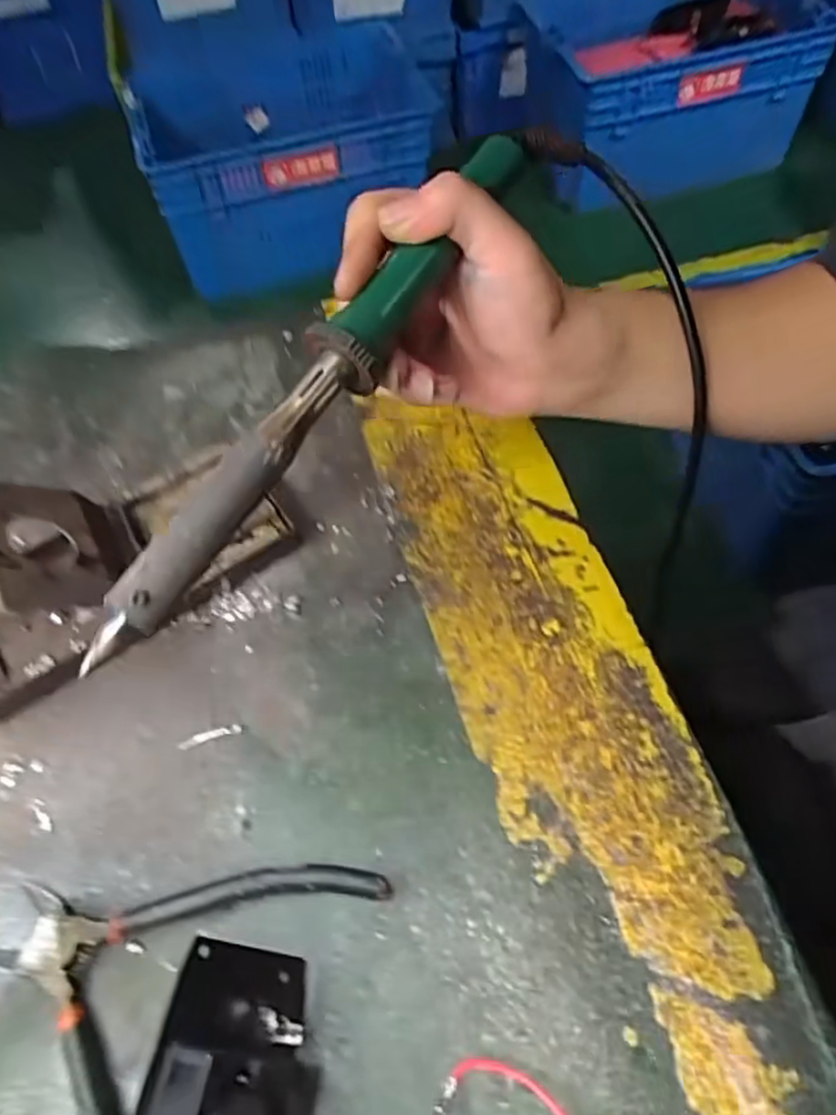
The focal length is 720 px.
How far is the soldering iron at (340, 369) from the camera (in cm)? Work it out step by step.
Edge pixels: (522, 134), (105, 662)
Real size across the view ≈ 25.5 cm
Apparent size = sqrt((522 - 105)^2 + (662 - 134)^2) = 673 px
Depth = focal length * real size / apparent size = 720 * 25.5 / 673 = 27.3 cm
